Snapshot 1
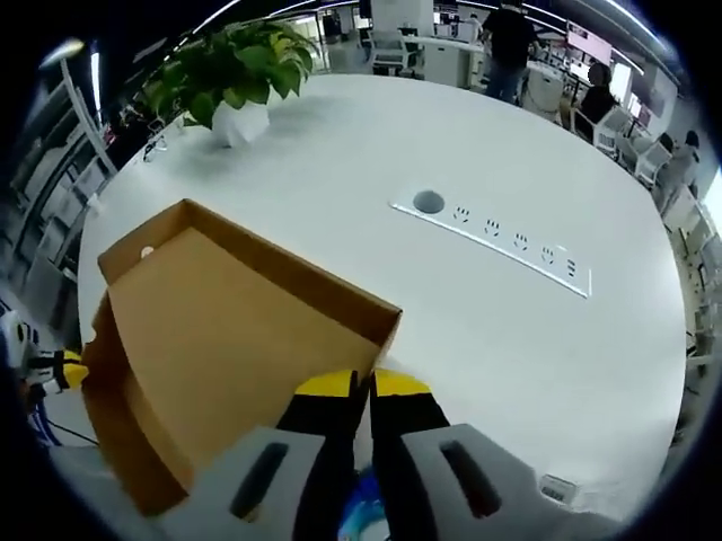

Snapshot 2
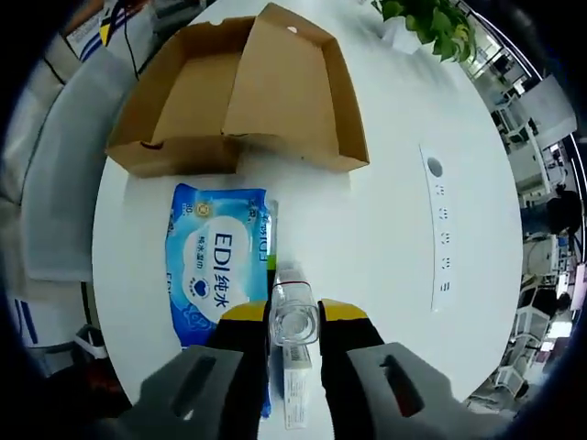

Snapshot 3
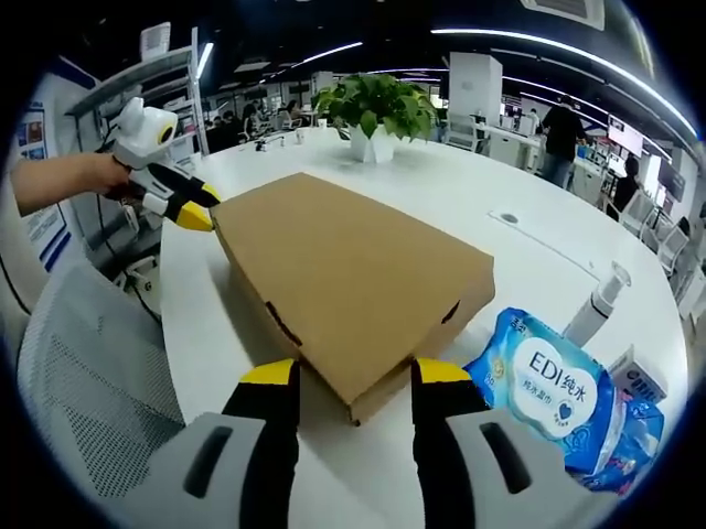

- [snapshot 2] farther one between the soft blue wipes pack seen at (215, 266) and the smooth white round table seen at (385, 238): the smooth white round table
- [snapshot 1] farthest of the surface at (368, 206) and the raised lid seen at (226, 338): the surface at (368, 206)
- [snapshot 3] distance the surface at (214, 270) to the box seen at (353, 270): 0.257 m
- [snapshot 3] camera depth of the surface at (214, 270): 0.303 m
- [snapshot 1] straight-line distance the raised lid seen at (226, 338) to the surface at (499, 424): 0.242 m
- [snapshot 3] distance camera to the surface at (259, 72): 4.414 m
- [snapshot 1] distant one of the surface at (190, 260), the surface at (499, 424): the surface at (190, 260)
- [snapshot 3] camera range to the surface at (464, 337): 0.207 m
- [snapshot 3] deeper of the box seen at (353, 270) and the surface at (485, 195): the surface at (485, 195)
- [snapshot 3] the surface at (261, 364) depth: 0.193 m
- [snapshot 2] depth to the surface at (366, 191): 0.247 m
